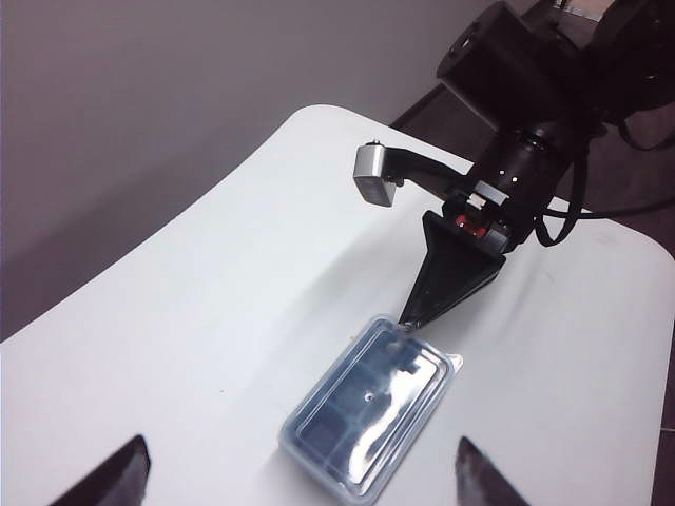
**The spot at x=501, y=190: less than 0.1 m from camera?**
no

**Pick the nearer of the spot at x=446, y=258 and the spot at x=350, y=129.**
the spot at x=446, y=258

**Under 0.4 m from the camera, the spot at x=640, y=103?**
yes

